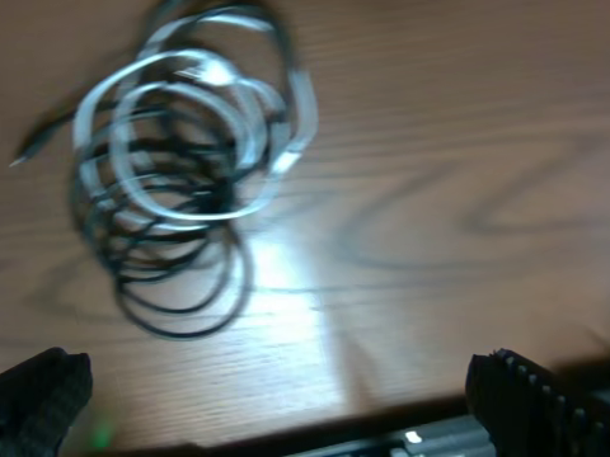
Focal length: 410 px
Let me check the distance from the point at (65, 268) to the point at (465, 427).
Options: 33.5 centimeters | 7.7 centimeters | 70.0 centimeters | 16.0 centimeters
33.5 centimeters
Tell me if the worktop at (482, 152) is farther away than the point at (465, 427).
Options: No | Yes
No
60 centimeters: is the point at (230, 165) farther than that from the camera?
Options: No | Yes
No
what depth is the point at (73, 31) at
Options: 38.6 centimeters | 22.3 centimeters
22.3 centimeters
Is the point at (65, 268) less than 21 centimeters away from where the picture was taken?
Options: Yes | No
No
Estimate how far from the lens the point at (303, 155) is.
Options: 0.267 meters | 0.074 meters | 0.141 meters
0.267 meters
